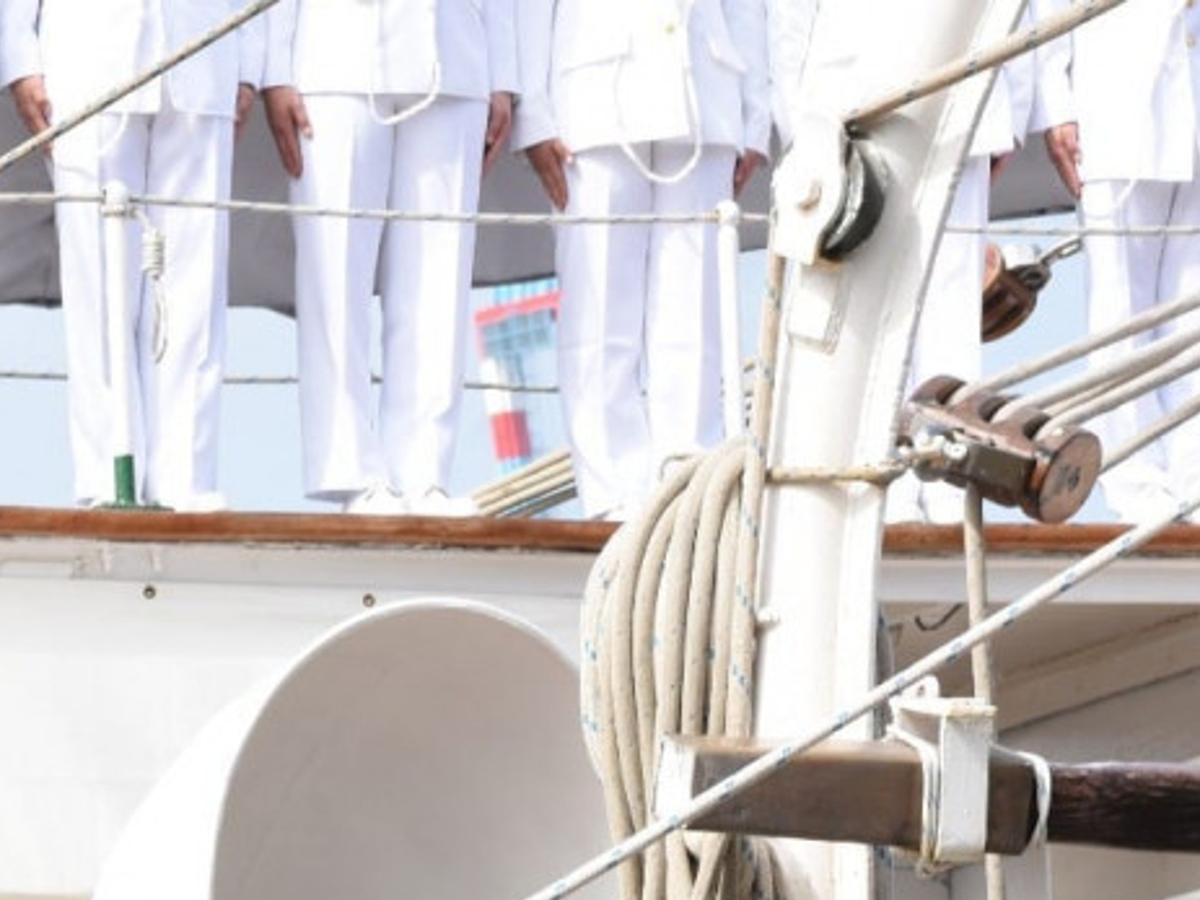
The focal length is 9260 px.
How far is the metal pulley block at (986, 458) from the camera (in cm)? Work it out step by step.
Opposite edges: (900, 412), (1096, 485)
Real span ≈ 24.4 cm
Apparent span = sqrt((1096 - 900)^2 + (485 - 412)^2) = 209 px
Depth = focal length * real span / apparent span = 9260 * 24.4 / 209 = 1081.1 cm
